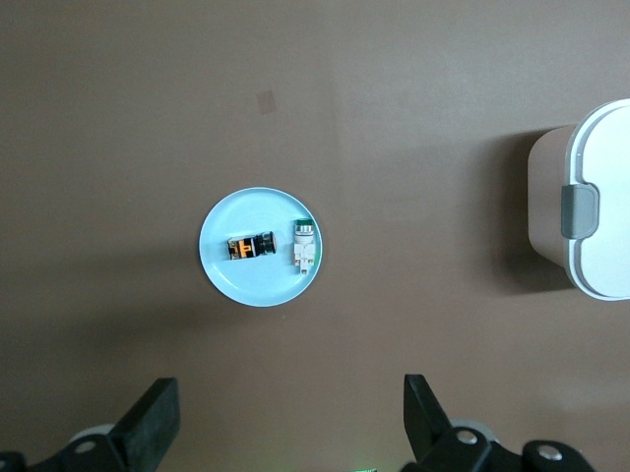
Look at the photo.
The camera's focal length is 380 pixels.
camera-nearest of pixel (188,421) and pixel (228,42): pixel (228,42)
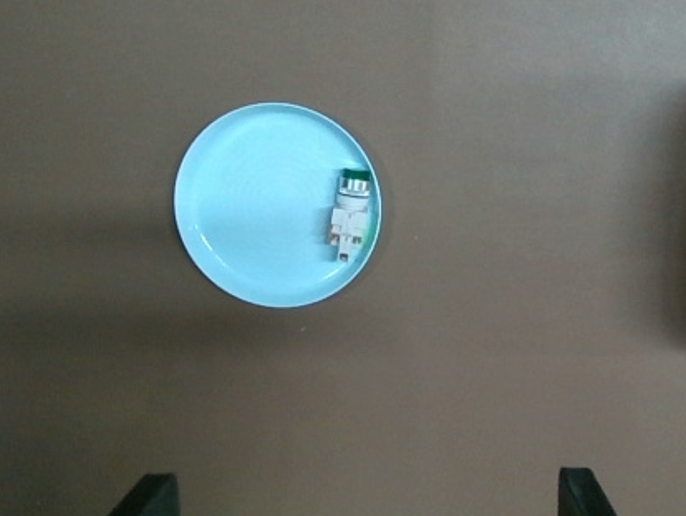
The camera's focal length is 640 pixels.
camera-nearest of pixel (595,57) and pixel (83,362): pixel (595,57)
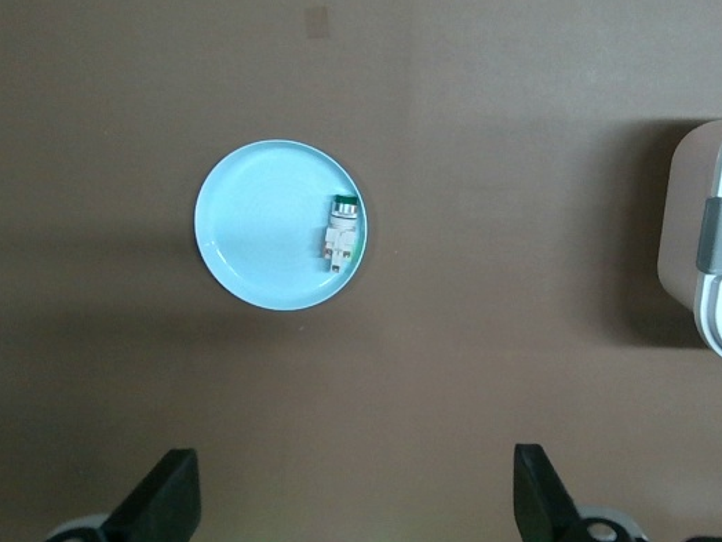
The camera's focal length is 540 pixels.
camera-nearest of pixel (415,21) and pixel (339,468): pixel (415,21)
